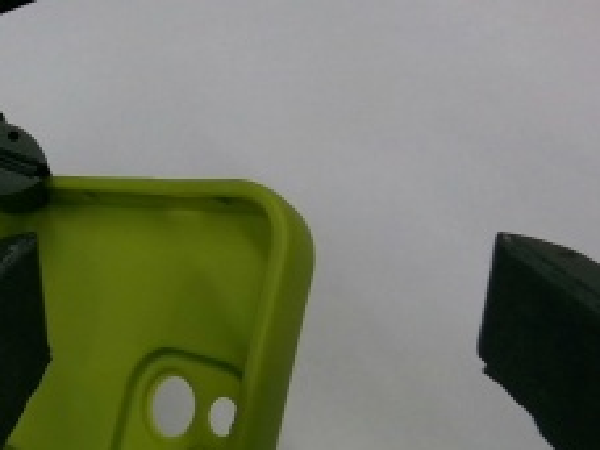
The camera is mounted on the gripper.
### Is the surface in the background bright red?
No, the background surface is pale grey or white.

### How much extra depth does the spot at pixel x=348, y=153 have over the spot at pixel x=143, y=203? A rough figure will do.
The difference in camera distance, the spot at pixel x=348, y=153 minus the spot at pixel x=143, y=203, is 193mm.

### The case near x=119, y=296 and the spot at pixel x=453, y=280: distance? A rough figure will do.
The real-world distance between the case near x=119, y=296 and the spot at pixel x=453, y=280 is approximately 181mm.

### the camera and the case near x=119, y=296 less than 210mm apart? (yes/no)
Yes.

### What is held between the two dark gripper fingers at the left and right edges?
Nothing, they are apart.

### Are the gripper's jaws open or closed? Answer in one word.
Open

